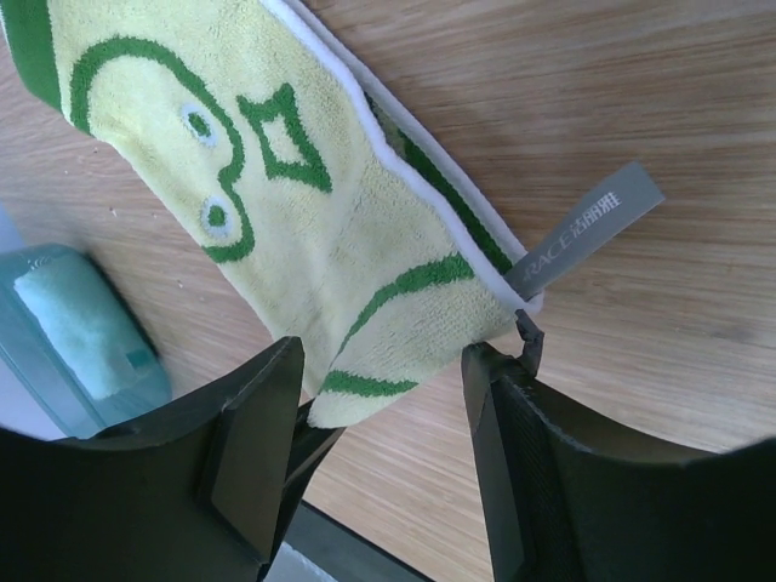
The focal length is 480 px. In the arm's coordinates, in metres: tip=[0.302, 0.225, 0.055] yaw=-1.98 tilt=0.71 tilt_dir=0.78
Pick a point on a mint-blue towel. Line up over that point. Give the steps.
Mint-blue towel: pixel (73, 327)
Going straight down, the gripper lands at: (406, 326)
Error right in the image: about -0.335 m
Error up in the image: about -0.164 m
Image right, in the arm's axes = (cos(yaw), sin(yaw)) = (cos(-1.98), sin(-1.98)) = (-0.398, -0.917)
Image up, in the arm's axes = (-sin(yaw), cos(yaw)) = (0.917, -0.398)
Move = error right * image right + error up * image up = -0.335 * (-0.398, -0.917) + (-0.164) * (0.917, -0.398) = (-0.017, 0.372) m
Goal = tip + move = (0.302, 0.225) + (-0.017, 0.372) = (0.285, 0.597) m
Length of the move = sqrt((-0.017)^2 + 0.372^2) = 0.372 m
Already lined up (within 0.02 m)? 0.372 >= 0.02, so no
